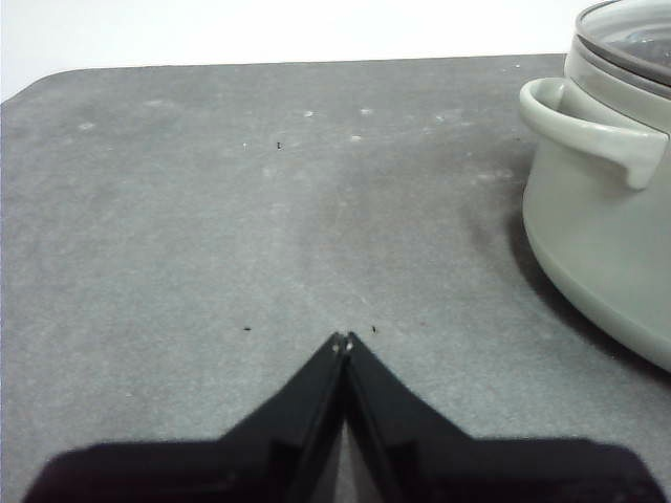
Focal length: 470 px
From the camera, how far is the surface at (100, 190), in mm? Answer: 401
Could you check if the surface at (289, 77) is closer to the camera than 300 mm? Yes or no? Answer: no
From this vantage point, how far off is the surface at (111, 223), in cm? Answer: 36.0
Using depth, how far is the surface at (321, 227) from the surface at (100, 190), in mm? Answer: 197
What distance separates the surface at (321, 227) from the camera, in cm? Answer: 35.1
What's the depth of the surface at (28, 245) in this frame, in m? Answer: 0.339
